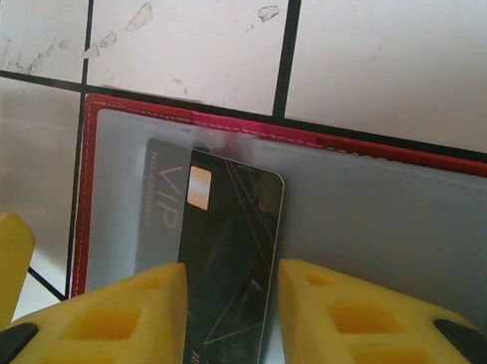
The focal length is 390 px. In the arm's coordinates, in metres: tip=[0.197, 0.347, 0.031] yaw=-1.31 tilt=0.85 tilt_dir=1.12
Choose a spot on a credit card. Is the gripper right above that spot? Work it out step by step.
Credit card: at (228, 233)
Going straight down, the gripper lands at: (269, 267)
Error right in the image ≈ -0.014 m
Error up in the image ≈ 0.007 m
Image right, in the arm's axes = (cos(yaw), sin(yaw)) = (cos(-1.31), sin(-1.31)) = (0.258, -0.966)
Image up, in the arm's axes = (-sin(yaw), cos(yaw)) = (0.966, 0.258)
Move = error right × image right + error up × image up = -0.014 × (0.258, -0.966) + 0.007 × (0.966, 0.258) = (0.003, 0.015) m
Target = tip + move = (0.197, 0.347) + (0.003, 0.015) = (0.200, 0.362) m
Length of the move = √(0.003² + 0.015²) = 0.015 m
Lined up (within 0.02 m)? 0.015 < 0.02, so yes
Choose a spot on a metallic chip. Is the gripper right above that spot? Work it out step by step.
Metallic chip: at (198, 190)
Going straight down, the gripper lands at: (269, 267)
Error right in the image ≈ -0.025 m
Error up in the image ≈ 0.019 m
Image right, in the arm's axes = (cos(yaw), sin(yaw)) = (cos(-1.31), sin(-1.31)) = (0.258, -0.966)
Image up, in the arm's axes = (-sin(yaw), cos(yaw)) = (0.966, 0.258)
Move = error right × image right + error up × image up = -0.025 × (0.258, -0.966) + 0.019 × (0.966, 0.258) = (0.012, 0.029) m
Target = tip + move = (0.197, 0.347) + (0.012, 0.029) = (0.209, 0.376) m
Length of the move = √(0.012² + 0.029²) = 0.031 m
Lined up (within 0.02 m)? 0.031 ≥ 0.02, so no
